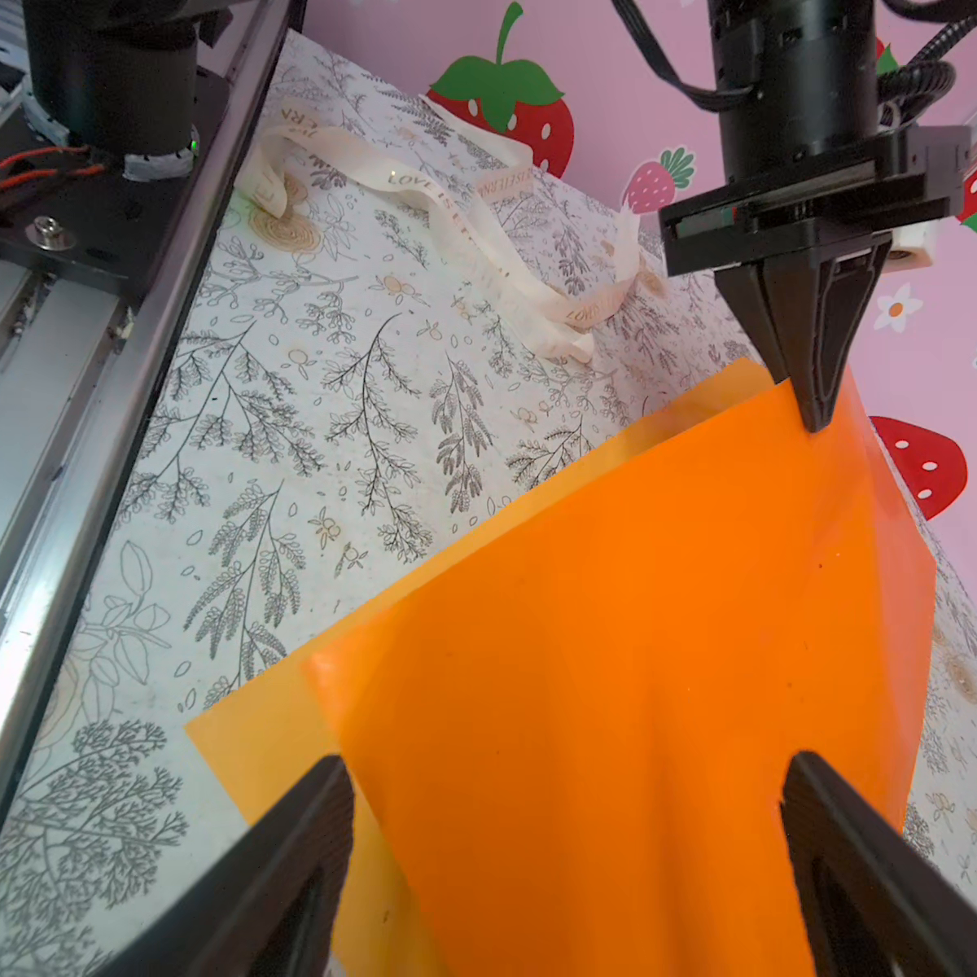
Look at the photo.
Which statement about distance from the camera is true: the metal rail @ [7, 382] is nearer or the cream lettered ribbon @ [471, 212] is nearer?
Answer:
the metal rail is nearer
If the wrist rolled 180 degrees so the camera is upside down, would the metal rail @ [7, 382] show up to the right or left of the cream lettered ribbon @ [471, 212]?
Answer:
right
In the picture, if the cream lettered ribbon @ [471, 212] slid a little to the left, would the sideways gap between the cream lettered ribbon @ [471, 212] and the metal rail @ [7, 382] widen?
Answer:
no
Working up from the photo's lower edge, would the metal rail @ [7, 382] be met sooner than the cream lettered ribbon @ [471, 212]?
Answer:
yes
